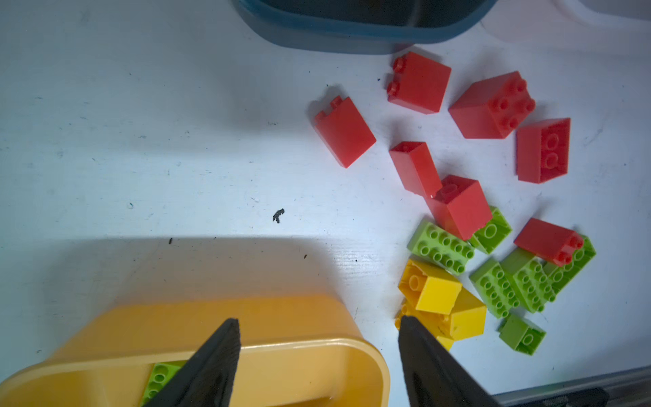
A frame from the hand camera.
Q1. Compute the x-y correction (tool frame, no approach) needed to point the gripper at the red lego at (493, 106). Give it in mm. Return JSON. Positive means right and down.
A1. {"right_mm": 125, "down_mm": -70}

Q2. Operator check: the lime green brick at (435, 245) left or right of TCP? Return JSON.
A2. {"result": "right"}

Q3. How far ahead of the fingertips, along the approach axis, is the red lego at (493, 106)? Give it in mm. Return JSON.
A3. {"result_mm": 114}

